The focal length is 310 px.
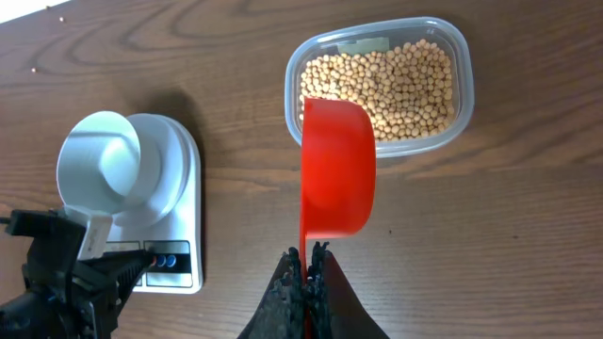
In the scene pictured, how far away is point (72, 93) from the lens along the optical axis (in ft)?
1.575

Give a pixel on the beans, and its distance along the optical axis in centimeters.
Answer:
(405, 86), 28.0 centimeters

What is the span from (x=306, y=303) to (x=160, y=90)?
0.430 meters

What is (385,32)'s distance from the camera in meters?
0.277

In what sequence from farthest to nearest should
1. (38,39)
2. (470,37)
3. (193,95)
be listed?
(38,39) > (193,95) > (470,37)

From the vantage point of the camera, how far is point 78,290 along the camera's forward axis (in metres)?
0.266

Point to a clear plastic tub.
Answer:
(466, 86)

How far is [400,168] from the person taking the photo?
0.320 meters

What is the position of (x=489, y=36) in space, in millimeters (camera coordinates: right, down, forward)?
(199, -137, 315)

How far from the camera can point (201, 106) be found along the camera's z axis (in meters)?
0.403

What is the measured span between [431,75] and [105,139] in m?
0.373

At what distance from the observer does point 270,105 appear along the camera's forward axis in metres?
0.374

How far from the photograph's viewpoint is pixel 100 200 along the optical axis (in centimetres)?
36.1

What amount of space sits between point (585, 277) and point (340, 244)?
213 millimetres

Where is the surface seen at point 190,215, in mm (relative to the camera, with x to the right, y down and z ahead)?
(-126, 56, 358)

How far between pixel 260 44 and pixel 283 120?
0.108 meters

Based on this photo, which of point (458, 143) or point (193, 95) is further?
point (193, 95)

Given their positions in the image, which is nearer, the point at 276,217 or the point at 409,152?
the point at 409,152

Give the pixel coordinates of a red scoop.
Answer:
(338, 169)

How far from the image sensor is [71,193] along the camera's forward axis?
1.136 ft
